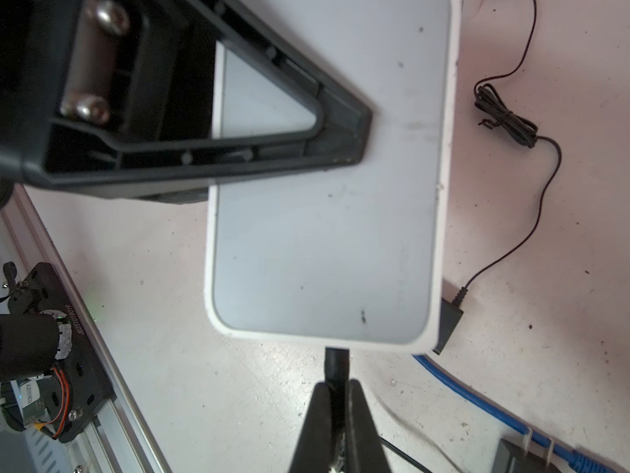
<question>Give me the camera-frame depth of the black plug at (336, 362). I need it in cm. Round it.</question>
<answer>approx. 9 cm</answer>
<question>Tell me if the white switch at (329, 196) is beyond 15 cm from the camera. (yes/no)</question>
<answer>no</answer>
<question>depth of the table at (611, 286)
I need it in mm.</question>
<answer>approx. 196 mm</answer>
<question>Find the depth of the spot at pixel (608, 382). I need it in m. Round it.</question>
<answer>approx. 0.19 m</answer>
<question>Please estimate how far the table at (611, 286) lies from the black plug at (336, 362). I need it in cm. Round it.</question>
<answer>approx. 23 cm</answer>
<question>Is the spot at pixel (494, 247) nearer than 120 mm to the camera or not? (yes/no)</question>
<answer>no</answer>
